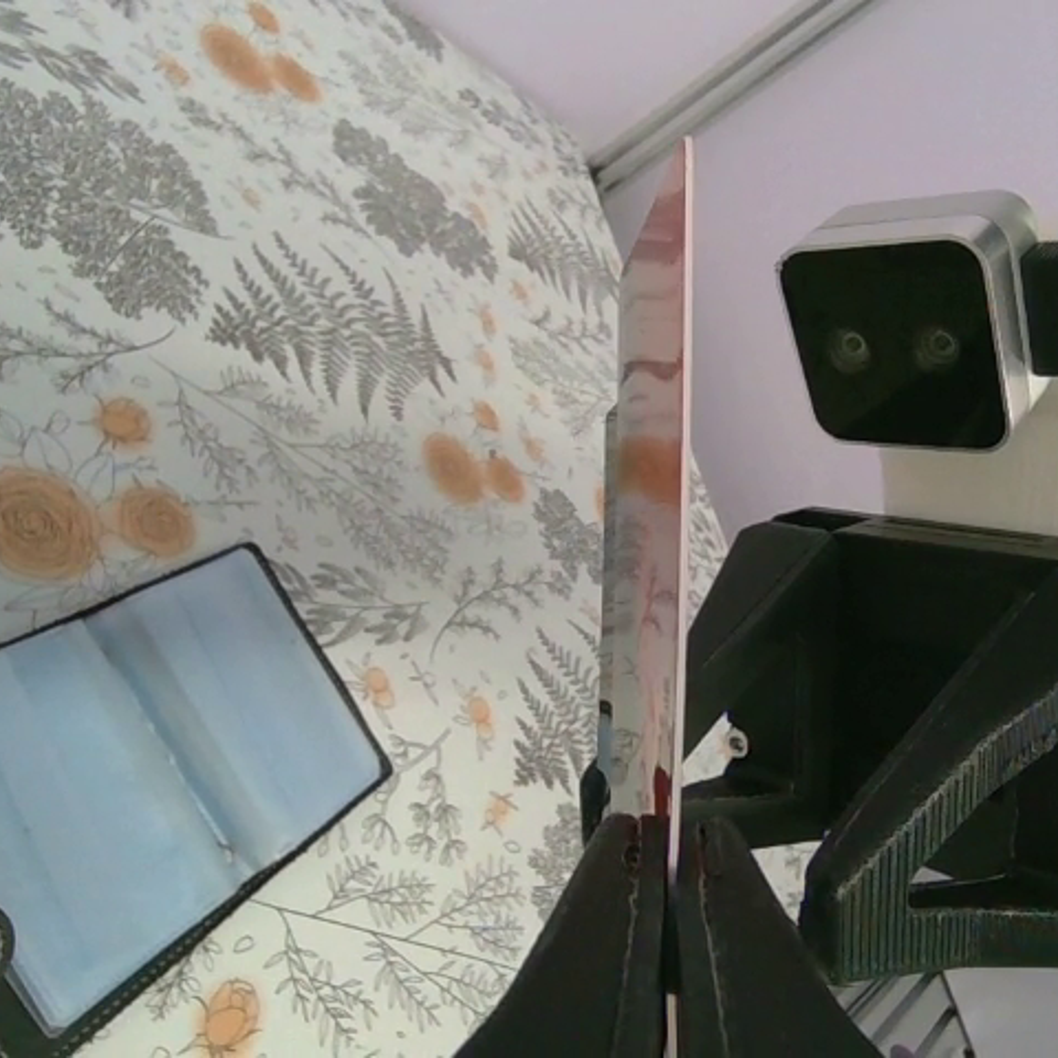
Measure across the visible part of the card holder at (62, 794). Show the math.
Real size ~ 10.2 cm
Edge pixels: (14, 642), (152, 978)
Apparent size = sqrt((152 - 14)**2 + (978 - 642)**2) = 363 px
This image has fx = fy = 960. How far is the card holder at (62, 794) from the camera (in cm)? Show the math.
Distance from the camera = focal length * real size / apparent size = 960 * 10.2 / 363 = 27.0 cm
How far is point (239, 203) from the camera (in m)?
0.441
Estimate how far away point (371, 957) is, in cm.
32.9
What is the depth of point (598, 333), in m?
0.709
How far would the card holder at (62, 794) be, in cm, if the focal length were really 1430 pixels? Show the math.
Distance from the camera = focal length * real size / apparent size = 1430 * 10.2 / 363 = 40.2 cm
